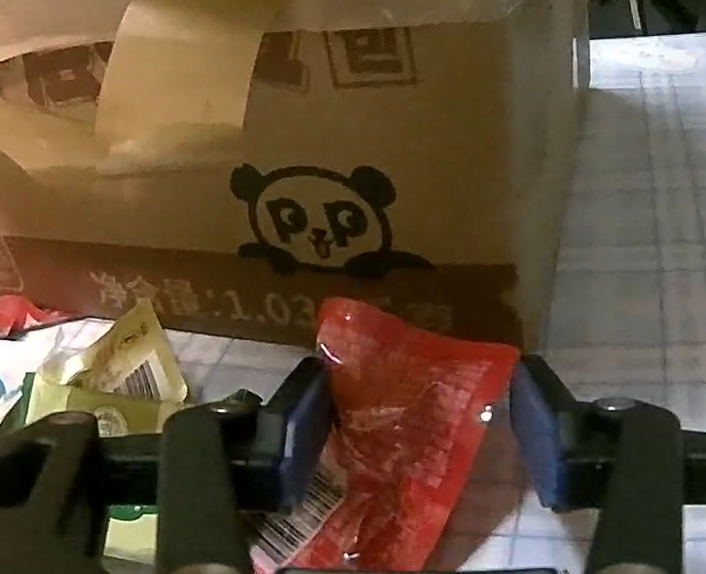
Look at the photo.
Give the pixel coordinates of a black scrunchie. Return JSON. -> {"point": null}
Taking 16 inches as the threshold, is point column 491, row 451 beyond it from the camera? Return JSON. -> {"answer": false}
What depth would a depth sensor at the camera report for point column 612, row 18 in inches? Return JSON. -> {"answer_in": 32.1}
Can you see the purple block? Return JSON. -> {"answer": false}
From the camera, how far is the large cardboard box at column 326, row 175 in inches? Return JSON. -> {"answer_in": 6.8}
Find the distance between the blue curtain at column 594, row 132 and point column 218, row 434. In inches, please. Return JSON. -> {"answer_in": null}
